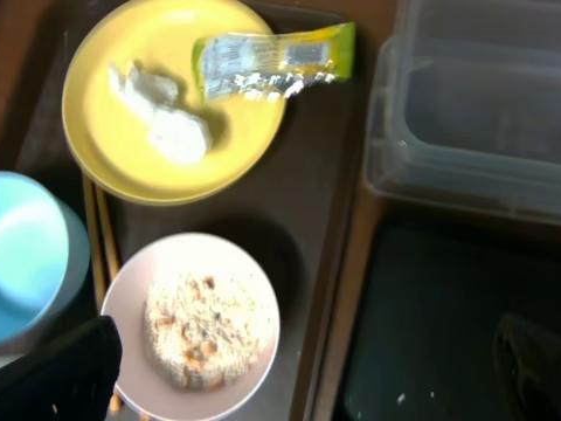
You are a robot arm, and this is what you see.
(1) Is it the case that the surface at column 57, row 357 is closer to the camera than the surface at column 172, row 128? Yes or no?
Solution: yes
(2) What is the distance between the camera and the surface at column 164, row 80, in centimeters? Digits only.
Solution: 31.3
(3) Pick the nearer of the surface at column 552, row 325 and the surface at column 73, row 30.
Solution: surface at column 552, row 325
(4) Which one is more in the foreground, the surface at column 14, row 34 or the surface at column 556, row 35?
Solution: surface at column 556, row 35
(5) Based on this photo, what's the distance between the surface at column 57, row 357 and the surface at column 73, row 30, in centimeters? Digits only.
Solution: 36.4
(6) How far is the surface at column 14, row 34 away from the surface at column 164, row 80, in centimeters? Digits only.
Solution: 17.0
